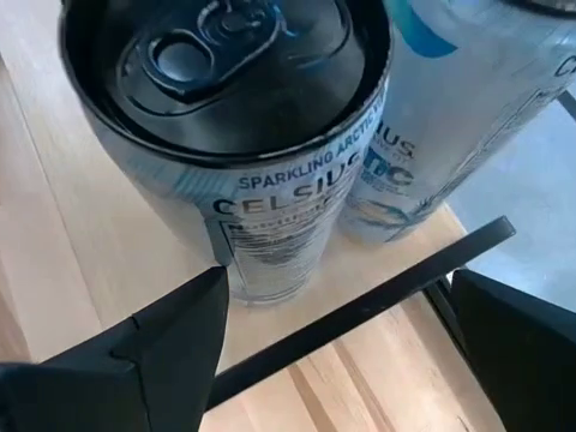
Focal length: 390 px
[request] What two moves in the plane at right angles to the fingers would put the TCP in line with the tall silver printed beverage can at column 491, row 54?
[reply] 0.026 metres to the right, then 0.059 metres up.
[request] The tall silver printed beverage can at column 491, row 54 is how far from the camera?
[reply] 0.080 metres.
